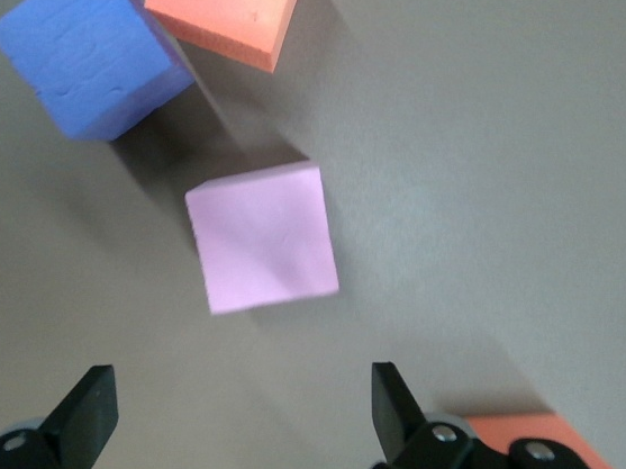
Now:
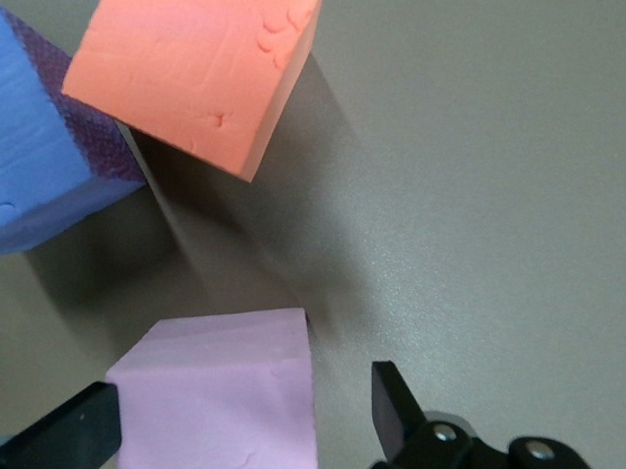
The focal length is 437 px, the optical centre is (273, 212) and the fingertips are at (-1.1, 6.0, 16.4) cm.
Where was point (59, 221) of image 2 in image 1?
[141, 109]
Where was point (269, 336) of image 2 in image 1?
[292, 167]
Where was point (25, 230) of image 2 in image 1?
[124, 113]
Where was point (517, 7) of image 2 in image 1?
out of view
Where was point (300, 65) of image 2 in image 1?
out of view
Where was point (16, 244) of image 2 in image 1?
[113, 129]
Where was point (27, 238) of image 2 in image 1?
[121, 124]
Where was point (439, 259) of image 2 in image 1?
[419, 119]
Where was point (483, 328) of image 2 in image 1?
[453, 168]
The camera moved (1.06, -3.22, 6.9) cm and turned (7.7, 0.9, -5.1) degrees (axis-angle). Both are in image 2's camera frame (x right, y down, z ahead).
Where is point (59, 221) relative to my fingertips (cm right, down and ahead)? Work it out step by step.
Match in image 1: (141, 109)
Lens distortion: small
Corrected for the turn = (141, 109) rotated by (-7.7, -0.9, 5.1) degrees = (144, 158)
Shift in x = 144 - 59 = 85 px
Pixels from centre = 144 - 273 = -129 px
Depth = (focal length * move right - pixels from centre * move ahead) / shift = (437 * 1.06 - (-129) * 6.9) / 85 = (463.22 - (-890.1)) / 85 = 1353.32 / 85 = 15.9 cm
Right of the camera = (x - centre x) * depth / focal length = (59 - 273) * 15.9 / 437 = -7.8 cm
Down from the camera = (y - centre y) * depth / focal length = (221 - 212) * 15.9 / 437 = 0.3 cm
Offset = (right, down, depth) - fingertips = (-7.8, 0.3, 15.9) - (-1.1, 6.0, 16.4) = (-6.7, -5.7, -0.5) cm
Is that point where the fingertips would close? no
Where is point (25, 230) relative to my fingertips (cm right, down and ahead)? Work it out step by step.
Match in image 1: (124, 113)
Lens distortion: small
Corrected for the turn = (124, 113) rotated by (-7.7, -0.9, 5.1) degrees = (126, 160)
Shift in x = 126 - 25 = 101 px
Pixels from centre = 126 - 273 = -147 px
Depth = (focal length * move right - pixels from centre * move ahead) / shift = (437 * 1.06 - (-147) * 6.9) / 101 = (463.22 - (-1014.3)) / 101 = 1477.52 / 101 = 14.6 cm
Right of the camera = (x - centre x) * depth / focal length = (25 - 273) * 14.6 / 437 = -8.3 cm
Down from the camera = (y - centre y) * depth / focal length = (230 - 212) * 14.6 / 437 = 0.6 cm
Offset = (right, down, depth) - fingertips = (-8.3, 0.6, 14.6) - (-1.1, 6.0, 16.4) = (-7.2, -5.4, -1.8) cm
Is that point where the fingertips would close? no
